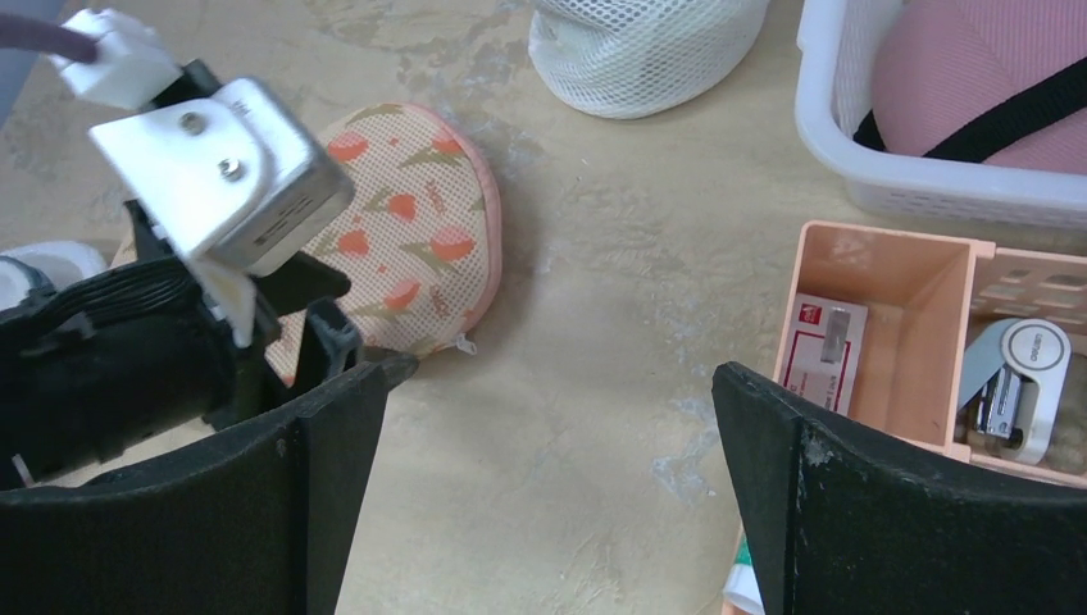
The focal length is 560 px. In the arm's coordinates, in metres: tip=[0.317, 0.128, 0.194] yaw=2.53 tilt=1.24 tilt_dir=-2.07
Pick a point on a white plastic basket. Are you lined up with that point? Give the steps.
White plastic basket: pixel (900, 185)
Where the gripper would land, going straight down: (646, 440)
Gap right in the image ≈ 0.120 m
Gap up in the image ≈ 0.084 m
Image right, in the arm's axes = (cos(yaw), sin(yaw)) = (cos(2.53), sin(2.53)) = (-0.819, 0.574)
Image up, in the arm's axes = (-sin(yaw), cos(yaw)) = (-0.574, -0.819)
Move = gap right · image right + gap up · image up = 0.120 · (-0.819, 0.574) + 0.084 · (-0.574, -0.819) = (-0.146, 0.000) m
Goal = tip + move = (0.317, 0.128) + (-0.146, 0.000) = (0.171, 0.128) m
Distance to move = √((-0.146)² + 0.000²) = 0.146 m
Lined up (within 0.02 m)? 0.146 ≥ 0.02, so no
